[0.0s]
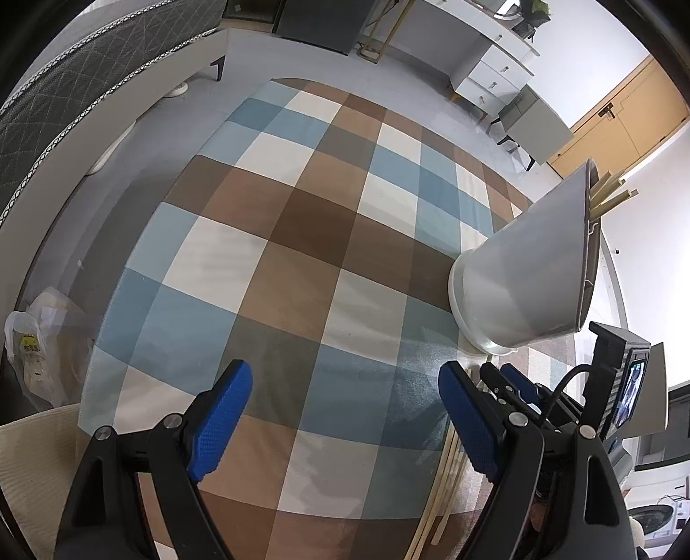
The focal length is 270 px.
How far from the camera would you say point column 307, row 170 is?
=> About 0.251m
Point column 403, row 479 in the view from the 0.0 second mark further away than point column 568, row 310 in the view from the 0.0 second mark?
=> Yes
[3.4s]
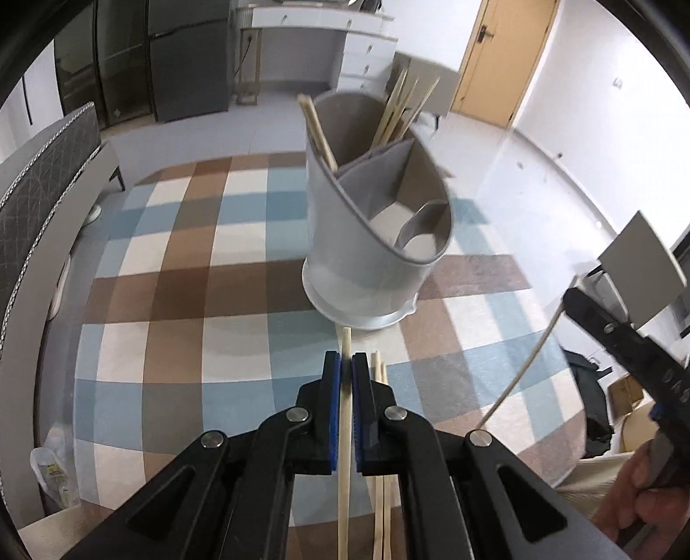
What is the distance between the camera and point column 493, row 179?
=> About 1.308m
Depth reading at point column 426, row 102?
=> About 1.443m
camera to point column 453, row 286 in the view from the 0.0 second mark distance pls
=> About 0.235m
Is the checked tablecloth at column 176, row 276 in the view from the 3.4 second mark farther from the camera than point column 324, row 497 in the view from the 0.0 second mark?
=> Yes
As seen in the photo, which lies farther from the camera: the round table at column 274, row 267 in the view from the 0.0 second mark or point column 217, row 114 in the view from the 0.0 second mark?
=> Point column 217, row 114 in the view from the 0.0 second mark
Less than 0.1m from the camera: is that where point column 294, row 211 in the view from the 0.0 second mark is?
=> No
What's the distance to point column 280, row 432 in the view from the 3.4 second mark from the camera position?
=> About 0.066m
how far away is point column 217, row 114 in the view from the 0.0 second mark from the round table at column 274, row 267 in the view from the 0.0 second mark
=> About 0.822m
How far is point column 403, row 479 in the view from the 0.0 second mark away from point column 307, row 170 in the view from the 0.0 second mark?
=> About 0.286m
